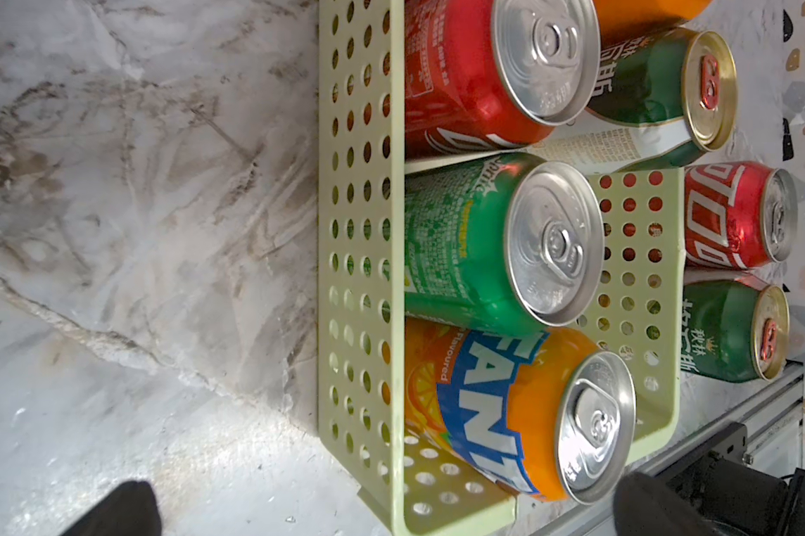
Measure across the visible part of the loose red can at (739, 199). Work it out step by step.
Physical size ≈ 6.2 cm
Opposite edges: (739, 162), (741, 269)
Apparent size = √((741 - 739)² + (269 - 162)²) = 107 px
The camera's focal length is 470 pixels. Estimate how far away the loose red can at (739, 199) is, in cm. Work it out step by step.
Distance = focal length × physical size / apparent size = 470 × 6.2 / 107 = 27.2 cm
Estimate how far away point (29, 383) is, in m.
0.179
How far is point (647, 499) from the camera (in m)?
0.084
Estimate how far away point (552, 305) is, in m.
0.166
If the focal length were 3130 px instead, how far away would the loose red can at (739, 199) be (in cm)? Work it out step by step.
Distance = focal length × physical size / apparent size = 3130 × 6.2 / 107 = 181.4 cm
